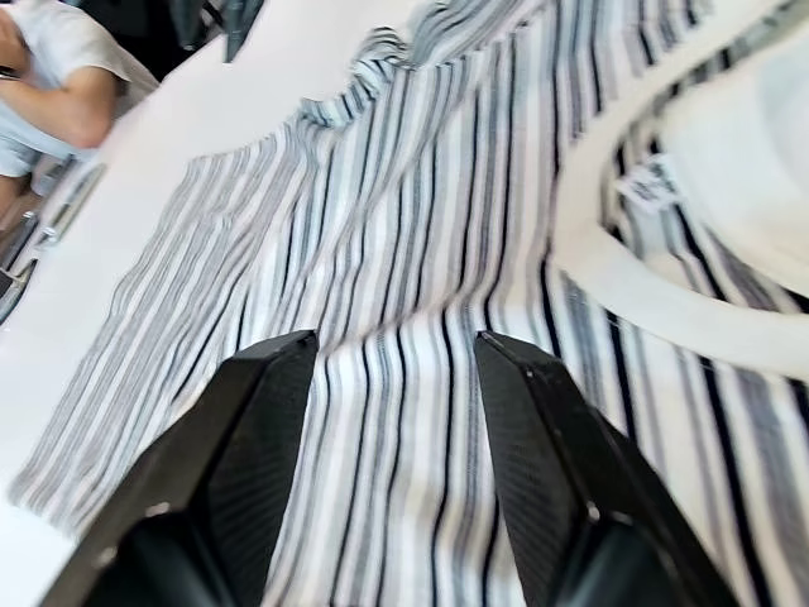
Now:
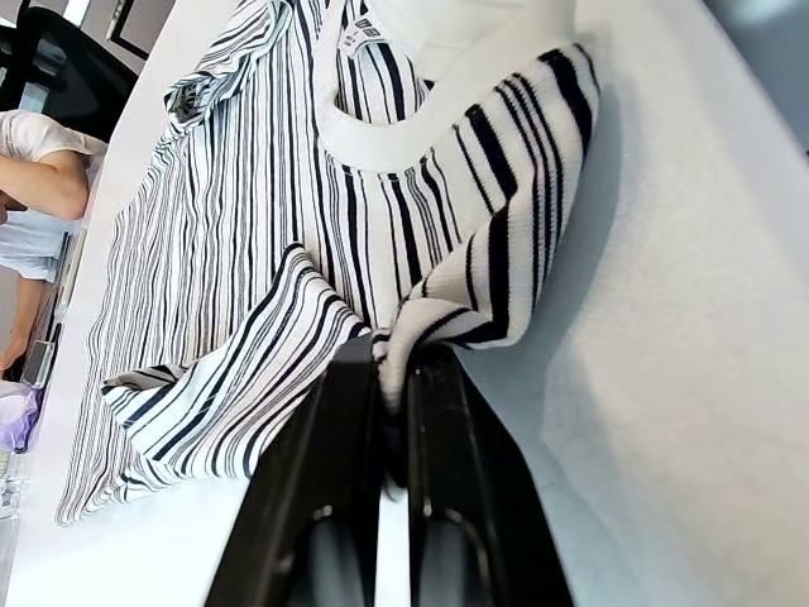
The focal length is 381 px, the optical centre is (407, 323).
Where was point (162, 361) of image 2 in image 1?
hidden
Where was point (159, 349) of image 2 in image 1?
hidden
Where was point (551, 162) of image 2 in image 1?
out of view
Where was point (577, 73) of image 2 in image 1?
out of view
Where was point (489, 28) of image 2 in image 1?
out of view
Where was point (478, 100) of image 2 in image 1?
out of view
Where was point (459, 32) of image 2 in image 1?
out of view
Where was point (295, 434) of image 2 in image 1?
on the gripper
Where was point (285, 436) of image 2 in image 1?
on the gripper
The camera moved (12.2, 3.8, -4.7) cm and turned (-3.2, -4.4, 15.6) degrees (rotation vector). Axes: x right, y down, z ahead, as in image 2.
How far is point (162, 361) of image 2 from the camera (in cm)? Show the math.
Same point in image 1: hidden, so can't triangulate
Depth: about 25.0 cm
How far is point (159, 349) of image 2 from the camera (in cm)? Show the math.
Same point in image 1: hidden, so can't triangulate
Depth: about 25.7 cm
